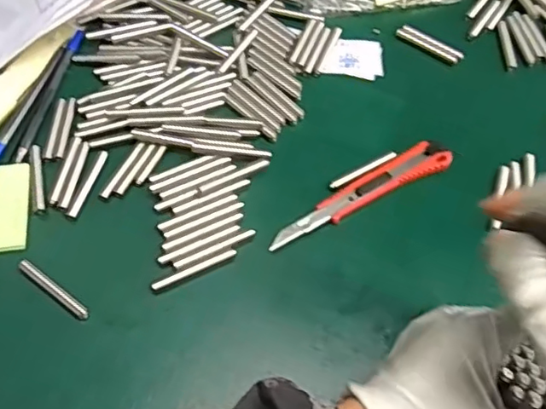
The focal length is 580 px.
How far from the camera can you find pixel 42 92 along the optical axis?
1.537ft

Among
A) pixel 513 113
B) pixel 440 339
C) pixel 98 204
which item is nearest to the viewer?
pixel 440 339

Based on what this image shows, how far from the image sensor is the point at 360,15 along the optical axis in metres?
0.531

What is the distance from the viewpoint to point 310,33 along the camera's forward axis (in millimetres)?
510

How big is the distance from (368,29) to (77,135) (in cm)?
26.8

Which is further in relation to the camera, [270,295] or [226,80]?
[226,80]

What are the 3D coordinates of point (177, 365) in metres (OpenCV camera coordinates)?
(-0.058, 0.098, 0.355)

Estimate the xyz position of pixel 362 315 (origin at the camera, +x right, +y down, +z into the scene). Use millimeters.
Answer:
(58, 73, 377)

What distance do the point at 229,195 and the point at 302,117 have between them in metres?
0.095

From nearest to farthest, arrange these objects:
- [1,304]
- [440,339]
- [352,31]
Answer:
1. [440,339]
2. [1,304]
3. [352,31]

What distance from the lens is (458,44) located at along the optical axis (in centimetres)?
51.3

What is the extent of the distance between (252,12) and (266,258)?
0.246 m

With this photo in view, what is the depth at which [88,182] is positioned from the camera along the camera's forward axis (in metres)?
0.424

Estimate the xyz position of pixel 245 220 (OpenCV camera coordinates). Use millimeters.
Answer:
(-19, 11, 406)

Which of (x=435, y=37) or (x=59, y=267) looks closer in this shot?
(x=59, y=267)

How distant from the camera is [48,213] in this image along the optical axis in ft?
1.346

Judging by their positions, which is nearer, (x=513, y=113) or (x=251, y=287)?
(x=251, y=287)

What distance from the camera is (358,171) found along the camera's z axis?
0.426 meters

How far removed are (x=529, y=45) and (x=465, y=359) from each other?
1.099 ft

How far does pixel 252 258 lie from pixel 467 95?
23.8 cm

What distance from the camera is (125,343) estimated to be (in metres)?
0.364

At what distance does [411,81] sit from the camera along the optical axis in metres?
0.489

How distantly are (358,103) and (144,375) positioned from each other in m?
0.267
